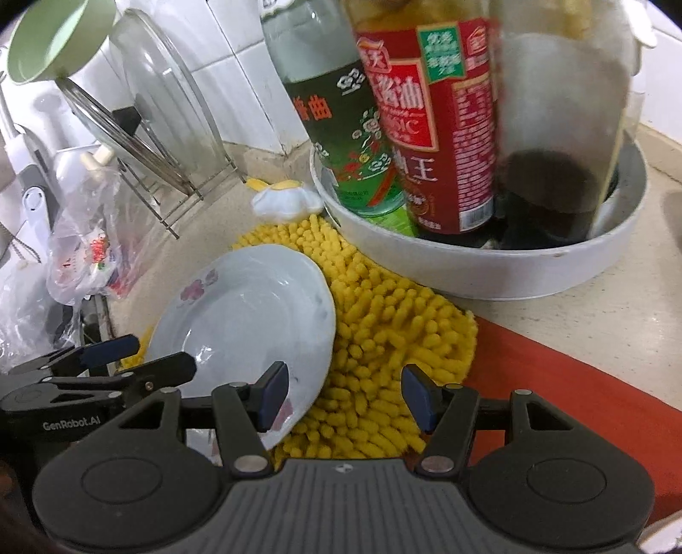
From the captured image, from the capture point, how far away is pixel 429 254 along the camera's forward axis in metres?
0.170

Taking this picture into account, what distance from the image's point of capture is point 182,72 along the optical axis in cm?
24.8

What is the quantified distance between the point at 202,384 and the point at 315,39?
0.239 metres

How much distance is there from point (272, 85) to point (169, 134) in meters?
0.149

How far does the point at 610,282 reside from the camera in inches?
6.66

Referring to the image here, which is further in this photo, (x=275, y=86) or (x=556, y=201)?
(x=275, y=86)

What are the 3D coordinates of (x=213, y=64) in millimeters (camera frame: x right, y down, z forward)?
(-132, -235, 239)

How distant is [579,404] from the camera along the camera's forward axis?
13.8cm

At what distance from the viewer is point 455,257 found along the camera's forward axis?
0.531 ft

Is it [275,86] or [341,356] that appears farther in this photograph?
[275,86]

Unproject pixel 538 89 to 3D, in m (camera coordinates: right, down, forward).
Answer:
(0.088, -0.092, 0.099)

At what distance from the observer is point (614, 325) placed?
15.4cm

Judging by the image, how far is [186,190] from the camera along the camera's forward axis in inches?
13.80

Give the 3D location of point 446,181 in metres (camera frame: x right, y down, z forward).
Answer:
(0.055, -0.059, 0.152)

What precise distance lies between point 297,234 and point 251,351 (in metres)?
0.103

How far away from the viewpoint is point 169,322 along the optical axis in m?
0.248

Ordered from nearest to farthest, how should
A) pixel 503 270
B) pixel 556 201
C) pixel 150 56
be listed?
pixel 556 201 < pixel 503 270 < pixel 150 56

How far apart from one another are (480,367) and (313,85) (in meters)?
0.196

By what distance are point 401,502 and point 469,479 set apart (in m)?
0.015

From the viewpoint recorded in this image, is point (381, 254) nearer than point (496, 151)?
No

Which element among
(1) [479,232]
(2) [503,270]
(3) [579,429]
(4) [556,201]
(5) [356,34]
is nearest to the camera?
(3) [579,429]

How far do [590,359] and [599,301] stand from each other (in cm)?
4.6

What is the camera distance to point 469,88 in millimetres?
106
